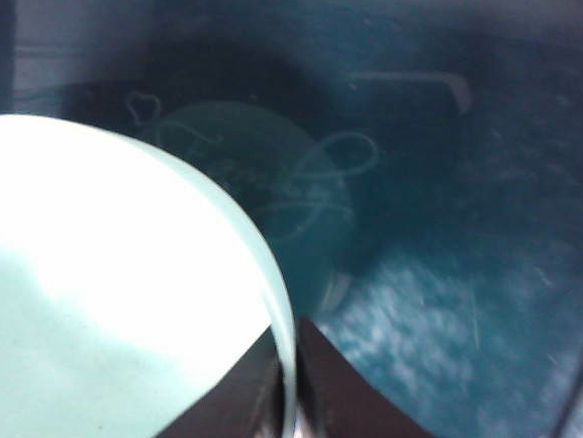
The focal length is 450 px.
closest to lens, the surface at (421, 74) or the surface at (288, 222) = The surface at (421, 74).
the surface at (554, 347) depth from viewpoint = 5 inches.
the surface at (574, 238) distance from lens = 5 inches.
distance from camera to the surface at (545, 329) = 5 inches.
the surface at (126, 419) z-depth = 6 inches.
